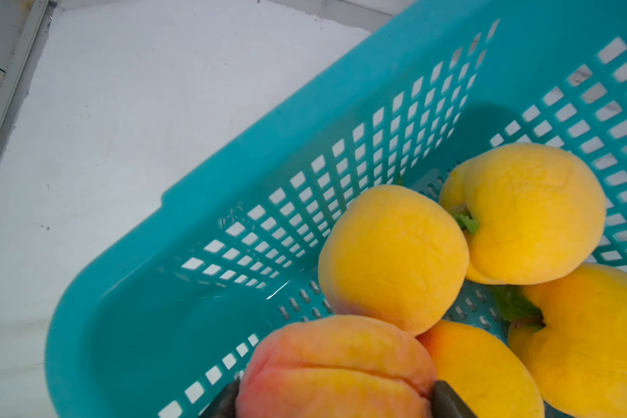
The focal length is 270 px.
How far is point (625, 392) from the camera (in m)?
0.12
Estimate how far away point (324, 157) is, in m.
0.11
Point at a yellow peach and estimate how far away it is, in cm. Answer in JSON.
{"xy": [530, 192], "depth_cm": 12.4}
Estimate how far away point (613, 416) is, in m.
0.13
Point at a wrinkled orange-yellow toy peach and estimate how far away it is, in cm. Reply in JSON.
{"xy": [393, 256], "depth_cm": 11.5}
